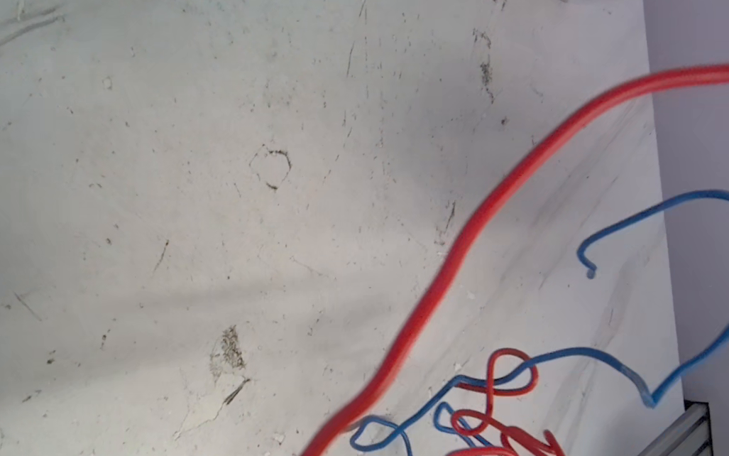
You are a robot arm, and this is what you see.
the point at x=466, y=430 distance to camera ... 32 cm
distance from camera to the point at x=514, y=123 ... 41 cm
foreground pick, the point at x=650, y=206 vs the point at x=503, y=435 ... the point at x=503, y=435
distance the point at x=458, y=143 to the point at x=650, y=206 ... 36 cm
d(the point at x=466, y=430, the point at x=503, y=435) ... 5 cm
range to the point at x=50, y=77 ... 16 cm
